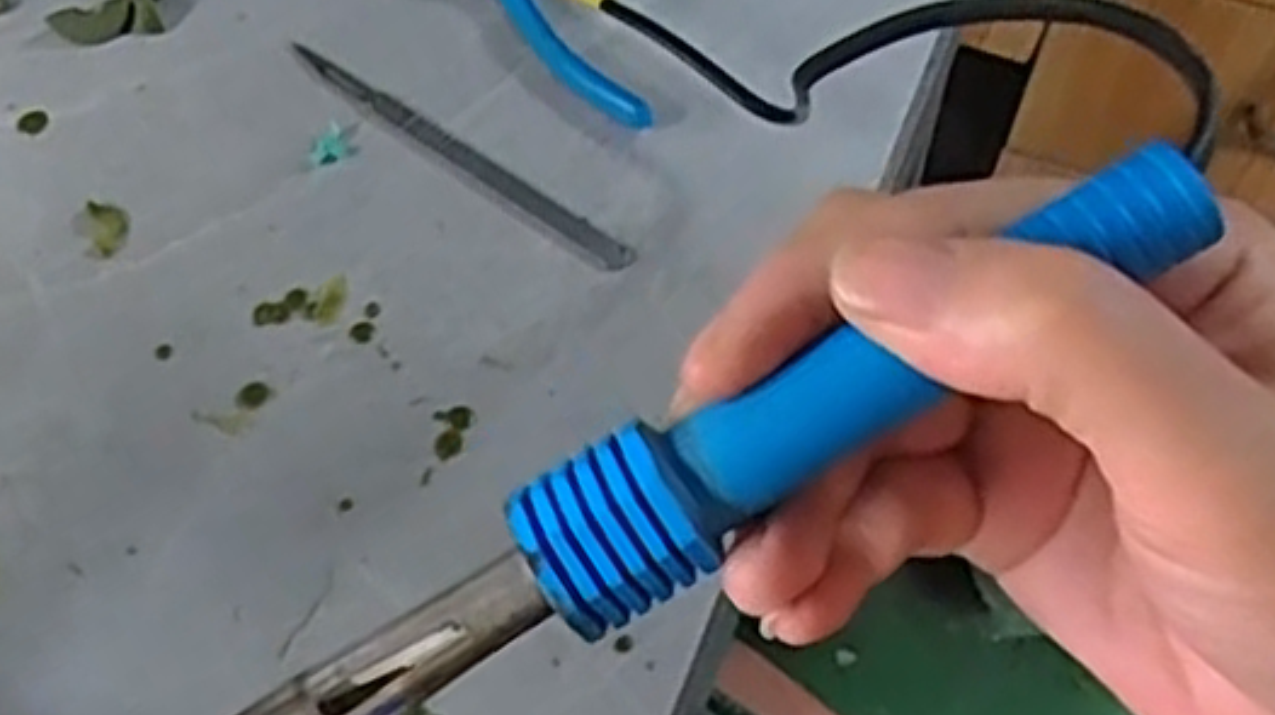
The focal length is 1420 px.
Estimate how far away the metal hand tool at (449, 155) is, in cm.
45.0
